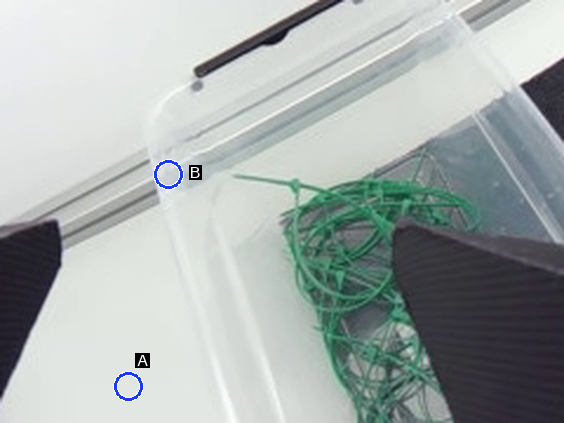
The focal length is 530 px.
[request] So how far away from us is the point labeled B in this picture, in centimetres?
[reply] 28.9
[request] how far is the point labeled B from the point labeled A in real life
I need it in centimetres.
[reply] 25.3
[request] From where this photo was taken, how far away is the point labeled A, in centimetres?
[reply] 45.1
